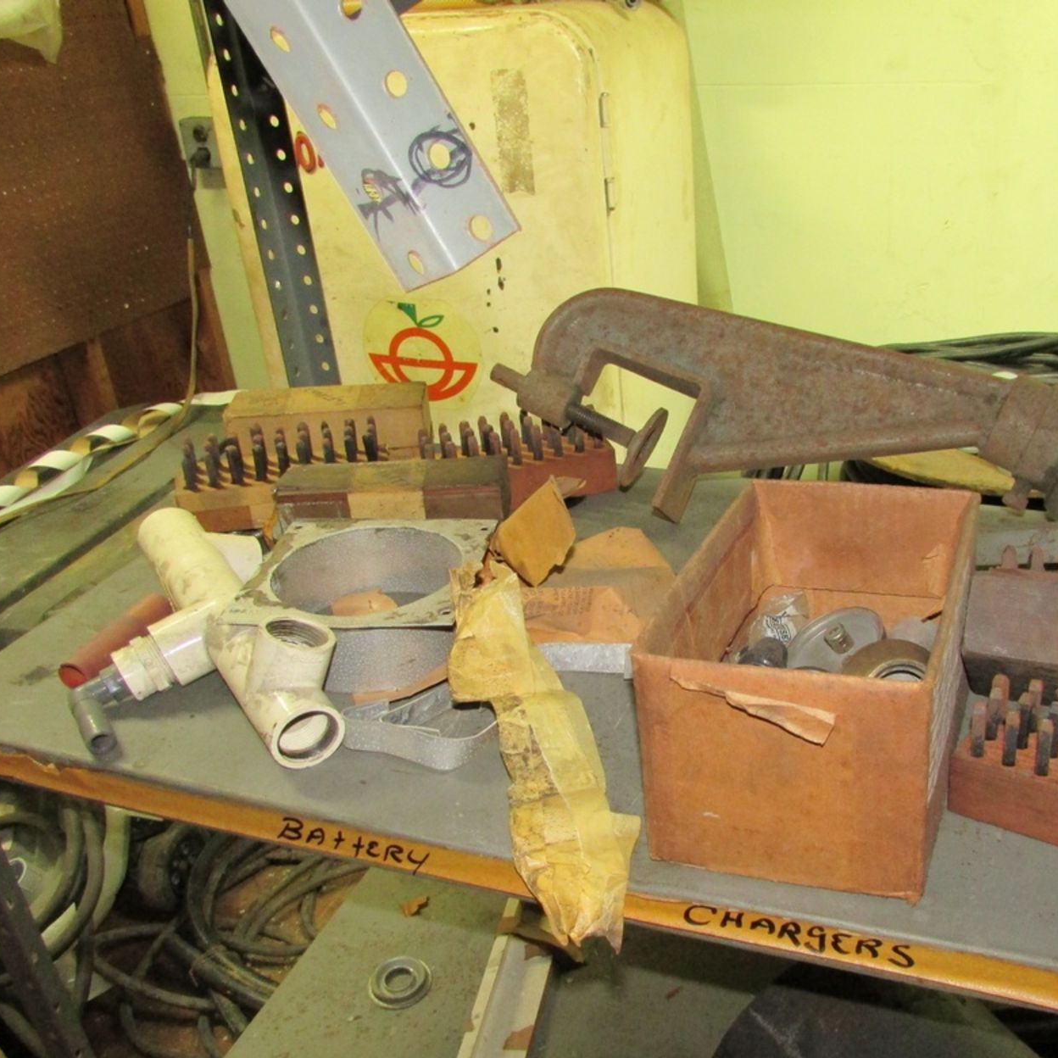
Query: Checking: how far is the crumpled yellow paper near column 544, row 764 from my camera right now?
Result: Approximately 76.5 centimeters.
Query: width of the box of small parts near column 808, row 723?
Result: Approximately 16.1 centimeters.
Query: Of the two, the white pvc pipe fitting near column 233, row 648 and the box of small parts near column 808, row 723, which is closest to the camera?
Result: The box of small parts.
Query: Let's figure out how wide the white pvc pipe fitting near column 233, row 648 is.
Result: Approximately 9.8 centimeters.
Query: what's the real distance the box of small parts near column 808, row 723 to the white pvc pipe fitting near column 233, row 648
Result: Approximately 35.9 centimeters.
